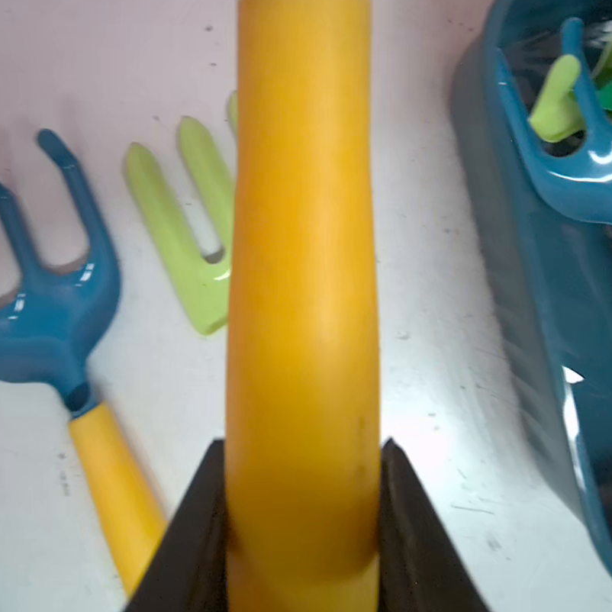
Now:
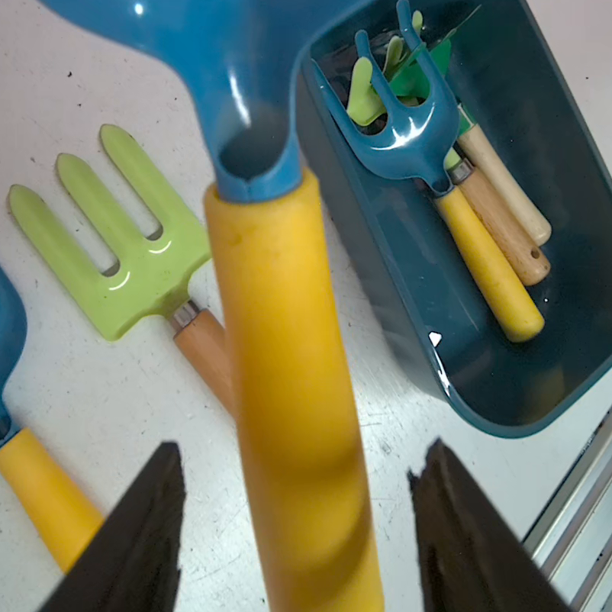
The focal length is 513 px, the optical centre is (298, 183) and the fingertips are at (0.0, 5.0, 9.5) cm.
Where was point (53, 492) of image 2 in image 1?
[118, 477]
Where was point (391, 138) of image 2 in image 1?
[586, 165]
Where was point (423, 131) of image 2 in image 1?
out of view
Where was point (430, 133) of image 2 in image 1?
out of view
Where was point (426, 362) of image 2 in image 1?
[565, 454]
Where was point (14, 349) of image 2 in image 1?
[106, 316]
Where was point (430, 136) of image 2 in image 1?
out of view
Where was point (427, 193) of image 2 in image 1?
out of view
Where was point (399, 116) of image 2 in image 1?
[602, 138]
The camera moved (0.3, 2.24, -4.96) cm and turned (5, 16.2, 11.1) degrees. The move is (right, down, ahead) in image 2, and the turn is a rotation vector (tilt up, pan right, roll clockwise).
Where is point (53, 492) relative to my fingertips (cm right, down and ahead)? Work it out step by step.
Match in image 1: (118, 477)
Lens distortion: small
Without the rotation = (118, 477) rotated by (-5, -16.2, -11.1) degrees = (-3, 641)
Parallax in y = 641 - 492 = 149 px
Pixels from centre = 641 - 183 = 458 px
Depth = (focal length * move down - pixels from centre * move ahead) / parallax = (513 * 2.24 - 458 * (-4.96)) / 149 = (1149.12 - (-2271.68)) / 149 = 3420.8 / 149 = 23.0 cm
Right of the camera ~ -11.0 cm
Down from the camera ~ 13.0 cm
From the fingertips = (right, down, depth) - fingertips = (-11.0, 13.0, 23.0) - (0.0, 5.0, 9.5) = (-11.0, 8.0, 13.5) cm
Would closing now pinch that exact spot? no
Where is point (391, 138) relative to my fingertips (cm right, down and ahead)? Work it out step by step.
Match in image 1: (586, 165)
Lens distortion: small
Without the rotation = (586, 165) rotated by (-5, -16.2, -11.1) degrees = (414, 173)
Parallax in y = 173 - 138 = 35 px
Pixels from centre = 173 - 183 = -10 px
Depth = (focal length * move down - pixels from centre * move ahead) / parallax = (513 * 2.24 - (-10) * (-4.96)) / 35 = (1149.12 - 49.6) / 35 = 1099.52 / 35 = 31.4 cm
Right of the camera ~ 5.7 cm
Down from the camera ~ -2.6 cm
From the fingertips = (right, down, depth) - fingertips = (5.7, -2.6, 31.4) - (0.0, 5.0, 9.5) = (5.7, -7.6, 21.9) cm
Would closing now pinch that exact spot? no
